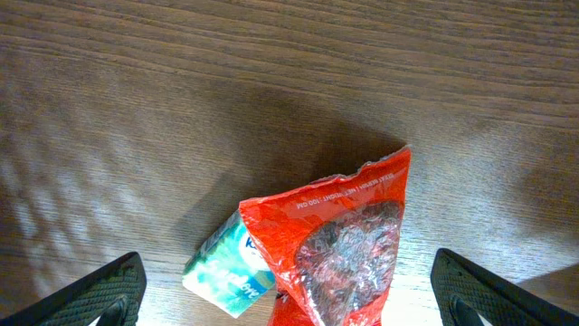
distance camera to the spot at [398, 193]	17.5 centimetres
the spot at [536, 113] distance from the spot at [398, 193]	9.5 centimetres
farther item, the spot at [422, 32] vs the spot at [152, 107]	The spot at [152, 107]
the spot at [204, 126] depth estimate	18.6 centimetres
